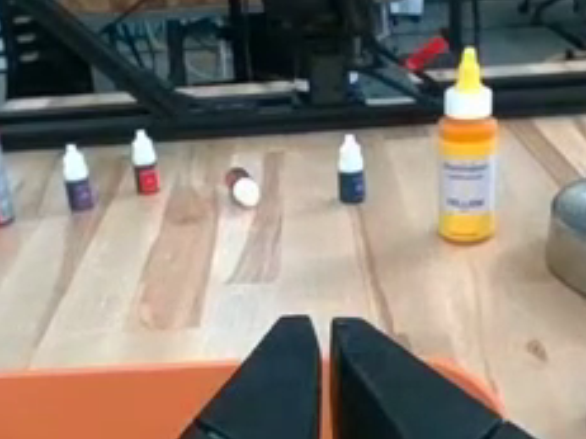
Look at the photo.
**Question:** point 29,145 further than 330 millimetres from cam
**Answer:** yes

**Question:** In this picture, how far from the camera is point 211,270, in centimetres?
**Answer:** The camera is 51.4 centimetres from point 211,270.

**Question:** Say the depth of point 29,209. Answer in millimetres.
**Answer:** 627 millimetres.

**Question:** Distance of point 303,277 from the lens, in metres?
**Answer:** Looks like 0.499 metres.

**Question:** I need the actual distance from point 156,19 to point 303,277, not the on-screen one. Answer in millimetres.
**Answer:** Close to 1168 millimetres.

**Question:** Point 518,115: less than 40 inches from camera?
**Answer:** yes

